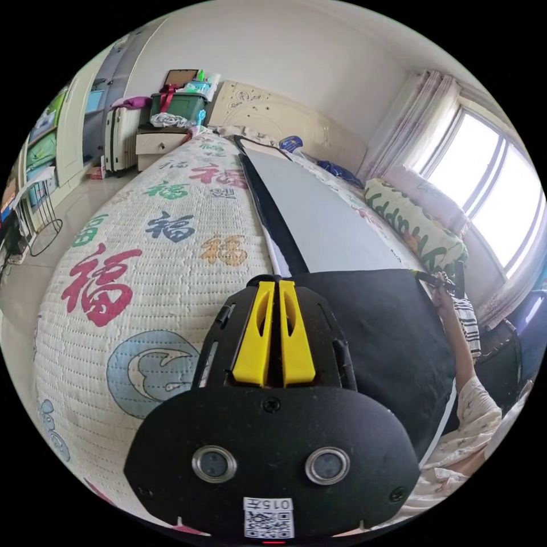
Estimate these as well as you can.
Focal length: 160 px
Tell me how much more distant point column 401, row 237 is than point column 204, row 287.
a. 0.6 metres
b. 1.1 metres
c. 1.9 metres
Answer: b
Tell me how much more distant point column 289, row 173 is than point column 269, row 247.
a. 0.6 metres
b. 0.4 metres
Answer: a
Tell me how much more distant point column 323, row 148 is than point column 396, row 189.
a. 0.4 metres
b. 0.2 metres
c. 2.0 metres
d. 0.9 metres
Answer: d
what's the real distance point column 204, row 287 to point column 337, row 152
a. 2.5 metres
b. 3.6 metres
Answer: b
Tell me the distance between the camera and point column 337, row 152.
a. 2.5 metres
b. 3.6 metres
Answer: a
What's the as-the-crow-flies distance from point column 401, row 237 to point column 323, row 148?
a. 5.1 metres
b. 2.3 metres
Answer: b
